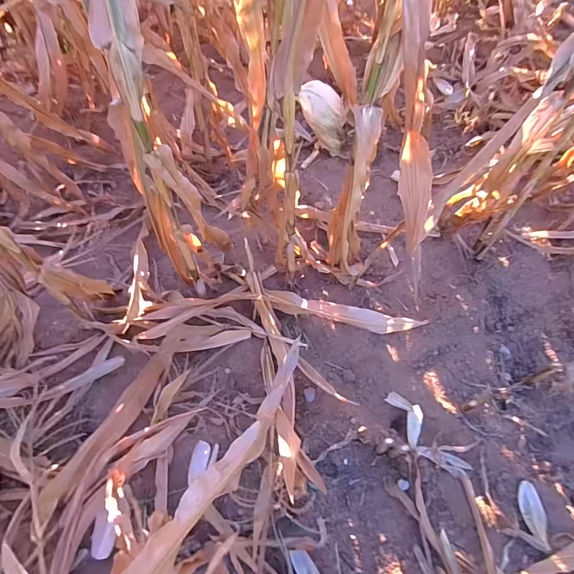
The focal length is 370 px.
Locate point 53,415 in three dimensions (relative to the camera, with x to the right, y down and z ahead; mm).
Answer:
(-720, 396, 1150)

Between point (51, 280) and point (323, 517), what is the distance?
3.356 feet

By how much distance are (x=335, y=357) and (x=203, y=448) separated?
512 millimetres

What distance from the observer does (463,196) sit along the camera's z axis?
1411 mm

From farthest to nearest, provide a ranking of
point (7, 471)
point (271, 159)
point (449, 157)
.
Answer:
point (449, 157), point (7, 471), point (271, 159)

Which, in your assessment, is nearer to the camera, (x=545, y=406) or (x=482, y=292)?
(x=545, y=406)

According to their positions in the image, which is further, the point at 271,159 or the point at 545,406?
the point at 545,406

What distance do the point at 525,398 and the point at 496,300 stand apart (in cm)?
37.8

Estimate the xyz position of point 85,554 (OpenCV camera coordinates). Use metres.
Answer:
(-0.548, 0.726, 1.013)

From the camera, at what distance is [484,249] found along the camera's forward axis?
4.866 feet

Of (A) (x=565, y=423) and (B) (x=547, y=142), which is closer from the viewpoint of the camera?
(B) (x=547, y=142)

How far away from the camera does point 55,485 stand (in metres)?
1.043

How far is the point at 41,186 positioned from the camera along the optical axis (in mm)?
1569

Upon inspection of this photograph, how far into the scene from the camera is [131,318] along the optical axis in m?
1.227

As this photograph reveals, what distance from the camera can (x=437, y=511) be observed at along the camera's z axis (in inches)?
40.02

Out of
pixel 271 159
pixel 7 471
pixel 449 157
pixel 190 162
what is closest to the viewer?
pixel 271 159

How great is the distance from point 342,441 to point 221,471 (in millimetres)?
503

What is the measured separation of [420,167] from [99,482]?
124.5 cm

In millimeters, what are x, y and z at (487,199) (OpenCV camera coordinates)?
(679, -296, 1261)

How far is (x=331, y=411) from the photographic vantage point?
1174 mm

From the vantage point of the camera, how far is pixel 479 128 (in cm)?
205.6

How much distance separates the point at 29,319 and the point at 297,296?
935 mm

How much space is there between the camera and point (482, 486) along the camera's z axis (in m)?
1.060
